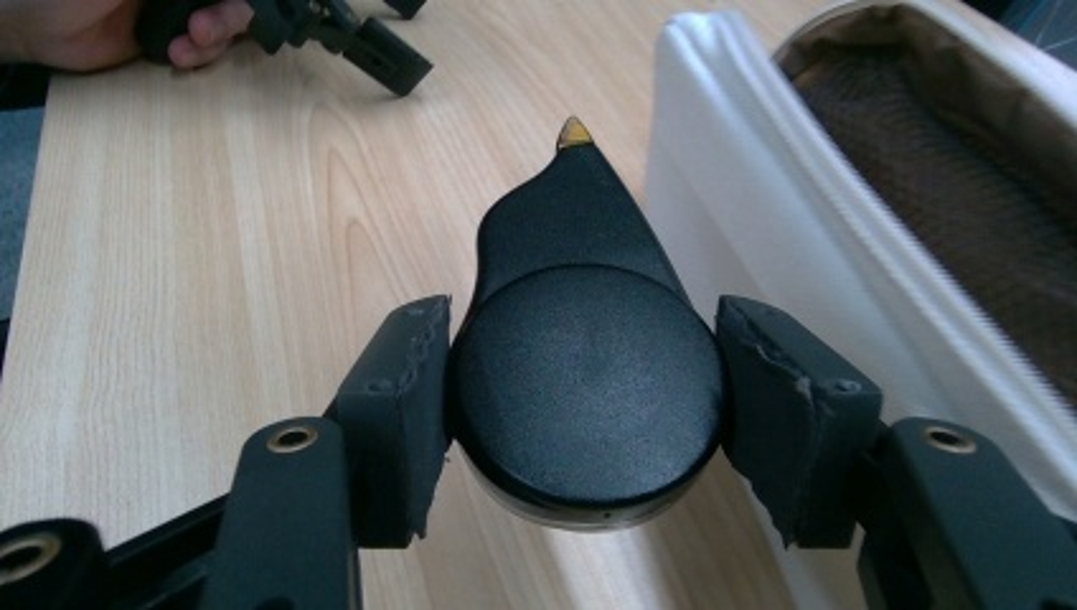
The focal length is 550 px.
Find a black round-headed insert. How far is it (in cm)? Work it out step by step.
Location: (588, 364)
Opposite edges: (455, 397), (720, 397)
Size in pixels = 720 - 455 = 265 px
Physical size ≈ 3.9 cm
Distance from the camera = focal length · physical size / size in pixels = 550 · 3.9 / 265 = 8.1 cm
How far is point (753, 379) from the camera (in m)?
0.080
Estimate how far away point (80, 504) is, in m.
0.166
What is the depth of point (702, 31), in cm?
15.7
